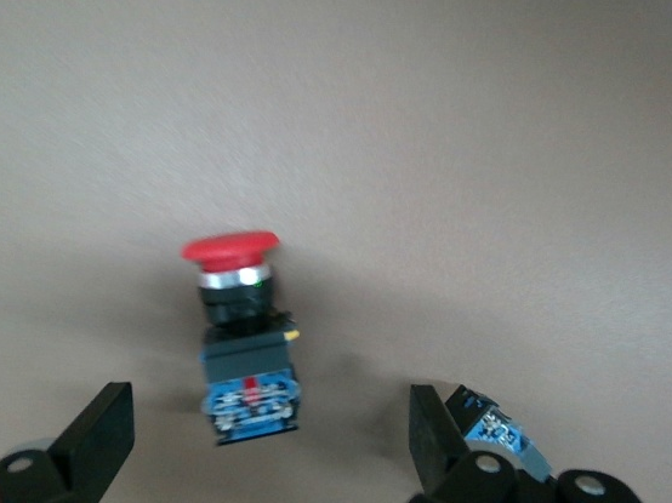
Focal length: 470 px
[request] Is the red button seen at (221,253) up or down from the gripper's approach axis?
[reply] Up.
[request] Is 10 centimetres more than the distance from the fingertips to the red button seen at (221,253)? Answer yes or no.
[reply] Yes.
